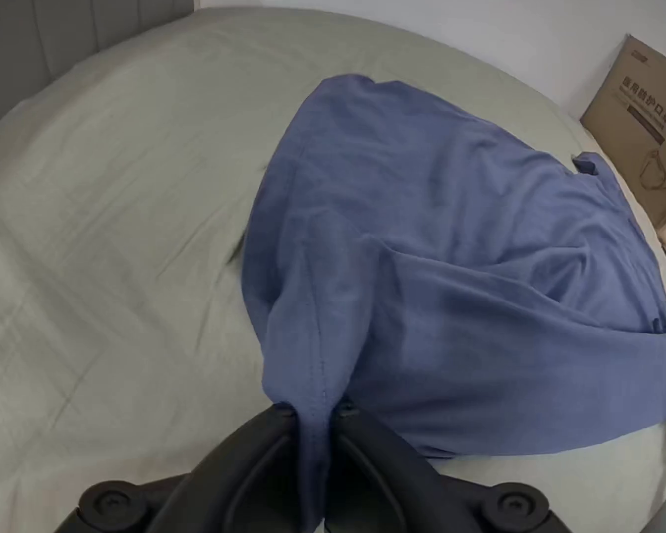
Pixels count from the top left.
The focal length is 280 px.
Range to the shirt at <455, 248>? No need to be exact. 17 cm
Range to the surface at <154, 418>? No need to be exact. 9 cm
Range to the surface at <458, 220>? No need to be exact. 18 cm
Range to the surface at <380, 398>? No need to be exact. 12 cm
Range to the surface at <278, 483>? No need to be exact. 7 cm
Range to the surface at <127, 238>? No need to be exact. 13 cm
